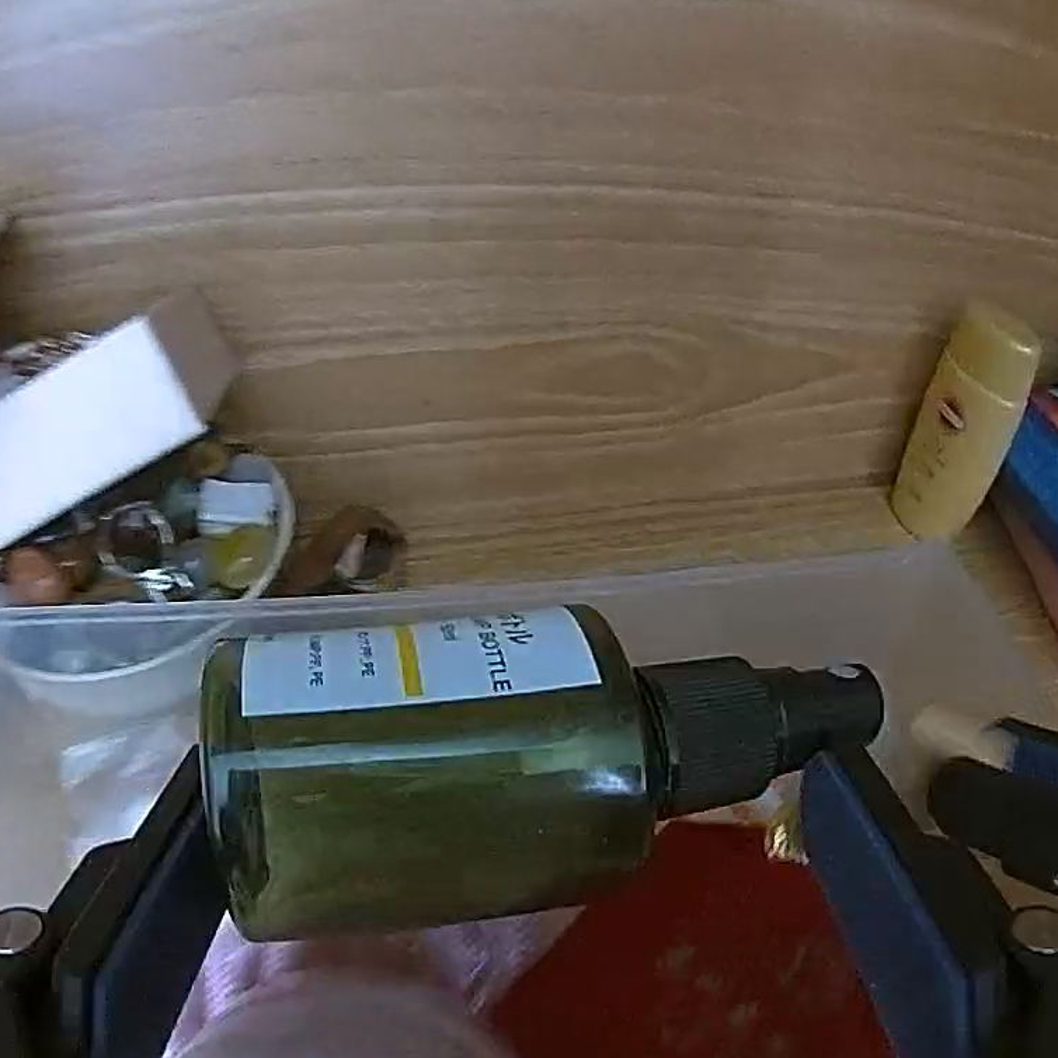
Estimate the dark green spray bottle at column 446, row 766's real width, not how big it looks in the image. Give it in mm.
Approx. 38 mm.

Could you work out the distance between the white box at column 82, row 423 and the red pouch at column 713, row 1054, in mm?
Approx. 192 mm.

